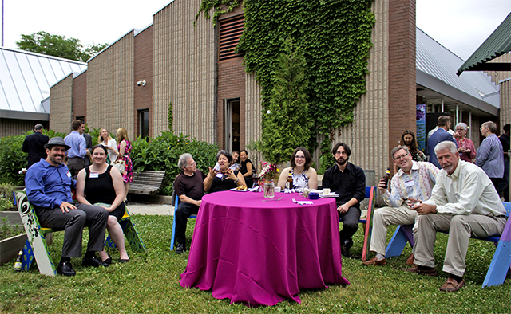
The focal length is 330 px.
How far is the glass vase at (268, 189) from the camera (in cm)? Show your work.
Edge pixels: (269, 180), (269, 198)
Physical span ≈ 20.8 cm
Span in pixels = 198 - 180 = 18 px
Depth = focal length × physical span / span in pixels = 330 × 20.8 / 18 = 381.3 cm
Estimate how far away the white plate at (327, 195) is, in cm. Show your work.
Edge pixels: (319, 195), (338, 195)
Physical span ≈ 24.9 cm
Span in pixels = 338 - 319 = 19 px
Depth = focal length × physical span / span in pixels = 330 × 24.9 / 19 = 432.5 cm
